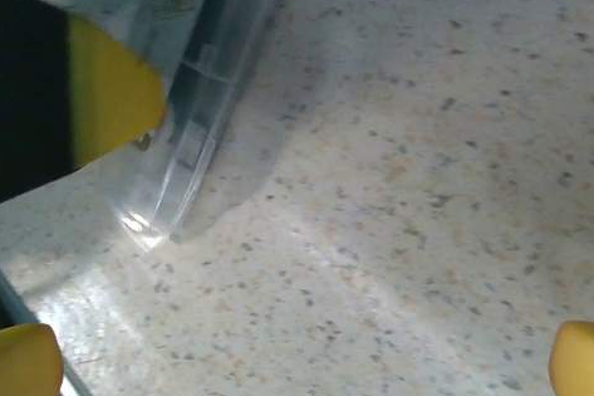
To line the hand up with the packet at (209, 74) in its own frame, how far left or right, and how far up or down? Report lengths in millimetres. 32 mm to the left, then 25 mm up
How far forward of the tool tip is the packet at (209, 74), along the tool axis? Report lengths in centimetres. 9.9 cm
